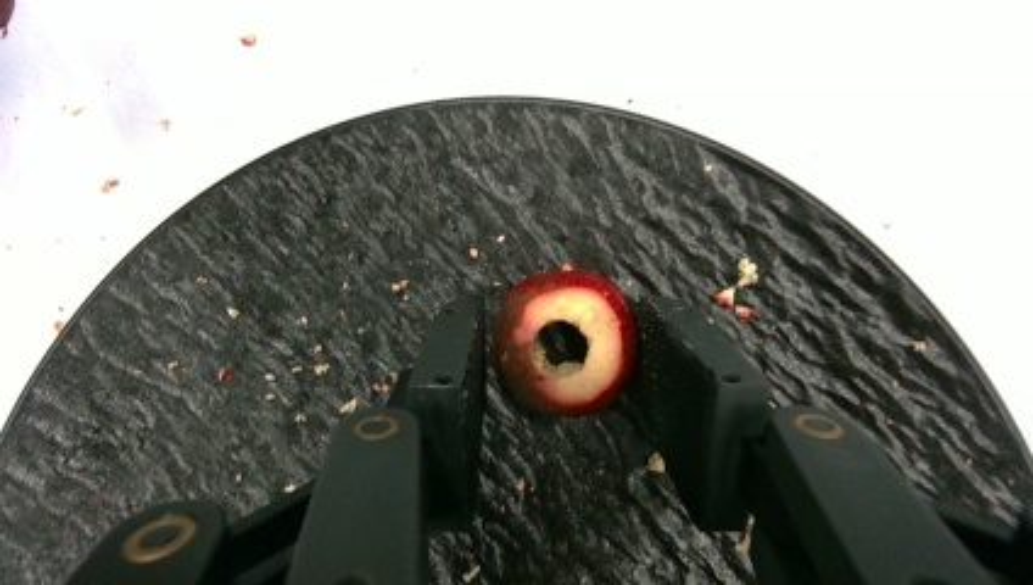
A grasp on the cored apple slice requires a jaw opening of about 23 mm.
